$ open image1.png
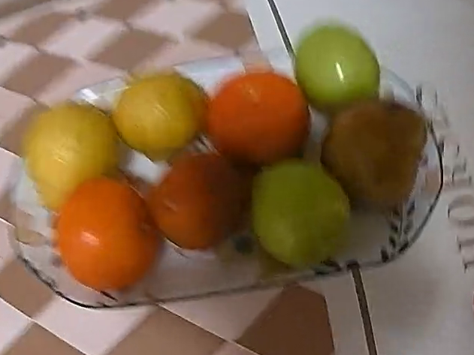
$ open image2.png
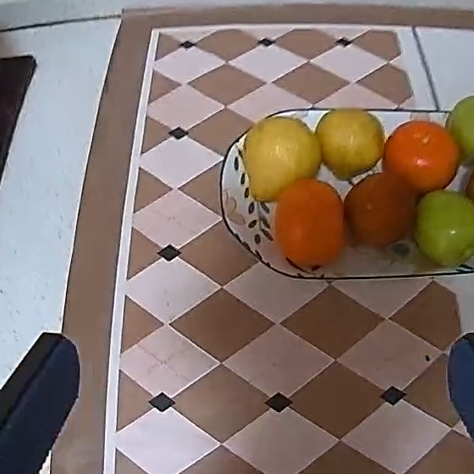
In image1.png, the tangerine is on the left.
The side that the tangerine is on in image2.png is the right.
